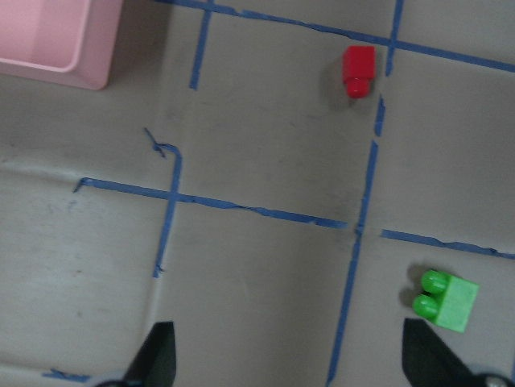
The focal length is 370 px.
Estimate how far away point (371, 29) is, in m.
0.476
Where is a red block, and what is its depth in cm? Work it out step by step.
Location: (358, 72)
Endpoints: (358, 46), (358, 97)
Span in the image = 97 - 46 = 51 px
Actual span ≈ 5.9 cm
Depth = focal length * actual span / span in the image = 370 * 5.9 / 51 = 42.8 cm
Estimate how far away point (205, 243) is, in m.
0.468
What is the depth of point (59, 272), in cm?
45.9
